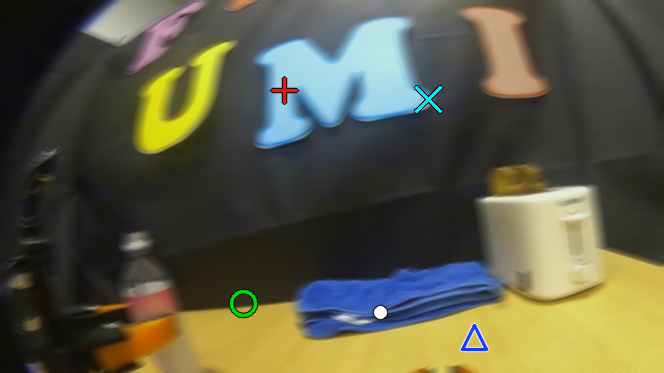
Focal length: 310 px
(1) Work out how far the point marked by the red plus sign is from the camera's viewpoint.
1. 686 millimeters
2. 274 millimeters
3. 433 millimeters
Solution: 1
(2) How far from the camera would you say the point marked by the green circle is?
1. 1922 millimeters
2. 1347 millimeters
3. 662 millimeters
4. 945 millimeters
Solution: 3
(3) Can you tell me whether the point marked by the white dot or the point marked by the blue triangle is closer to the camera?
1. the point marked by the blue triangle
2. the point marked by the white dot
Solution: 1
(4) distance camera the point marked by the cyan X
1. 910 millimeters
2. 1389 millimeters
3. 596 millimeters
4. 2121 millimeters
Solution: 3
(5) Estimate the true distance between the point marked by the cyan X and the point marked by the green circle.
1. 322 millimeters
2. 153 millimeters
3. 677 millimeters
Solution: 3
